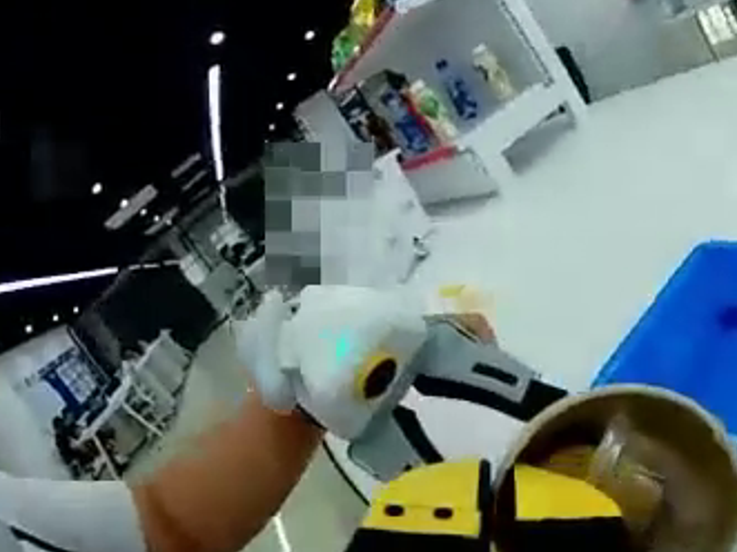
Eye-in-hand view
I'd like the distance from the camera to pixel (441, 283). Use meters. 0.858 m
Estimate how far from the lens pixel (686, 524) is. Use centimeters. 10.0 cm
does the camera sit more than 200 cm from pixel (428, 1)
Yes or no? no
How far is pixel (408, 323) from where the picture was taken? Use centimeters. 23.1 cm
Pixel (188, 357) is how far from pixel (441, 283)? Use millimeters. 6877 mm
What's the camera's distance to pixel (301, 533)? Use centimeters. 199.6 cm
